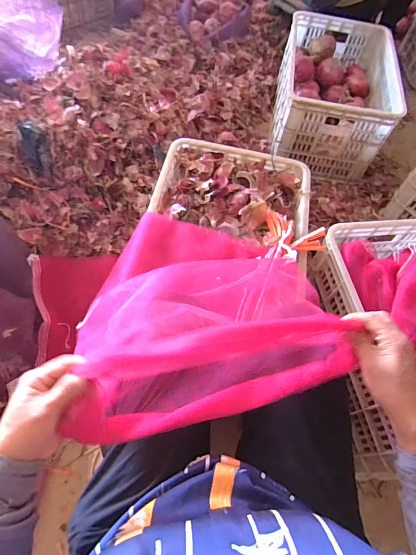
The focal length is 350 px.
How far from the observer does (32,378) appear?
371 mm

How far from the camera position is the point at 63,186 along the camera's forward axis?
0.89 meters

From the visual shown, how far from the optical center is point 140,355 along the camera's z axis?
15.26 inches

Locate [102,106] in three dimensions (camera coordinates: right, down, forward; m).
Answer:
(-0.303, -0.489, 1.012)

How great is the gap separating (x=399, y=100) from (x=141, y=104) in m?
0.79

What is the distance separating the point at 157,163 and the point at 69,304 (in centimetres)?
45.1

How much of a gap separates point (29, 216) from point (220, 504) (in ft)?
2.43

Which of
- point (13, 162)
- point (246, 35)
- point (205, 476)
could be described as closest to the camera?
point (205, 476)

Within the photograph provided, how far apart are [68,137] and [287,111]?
2.186 ft

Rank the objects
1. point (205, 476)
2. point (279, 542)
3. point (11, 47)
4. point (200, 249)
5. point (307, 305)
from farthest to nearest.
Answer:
point (11, 47) > point (200, 249) > point (307, 305) > point (205, 476) > point (279, 542)

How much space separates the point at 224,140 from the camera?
4.018 ft

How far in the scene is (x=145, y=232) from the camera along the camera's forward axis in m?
0.75

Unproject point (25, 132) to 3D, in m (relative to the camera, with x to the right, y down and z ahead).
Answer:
(-0.441, -0.348, 0.848)

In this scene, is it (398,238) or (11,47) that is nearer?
(398,238)

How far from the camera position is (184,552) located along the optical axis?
0.948 feet

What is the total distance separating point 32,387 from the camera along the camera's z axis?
36.6cm

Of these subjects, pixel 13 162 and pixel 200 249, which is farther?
pixel 13 162

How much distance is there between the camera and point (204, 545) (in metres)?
0.30

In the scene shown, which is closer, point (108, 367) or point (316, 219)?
point (108, 367)

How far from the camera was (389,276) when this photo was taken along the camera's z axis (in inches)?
28.50

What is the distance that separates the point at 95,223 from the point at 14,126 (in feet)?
1.04

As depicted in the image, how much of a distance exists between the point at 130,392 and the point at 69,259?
21.03 inches

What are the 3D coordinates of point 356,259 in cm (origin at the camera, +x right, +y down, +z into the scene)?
(31.8, -3.8, 76.2)
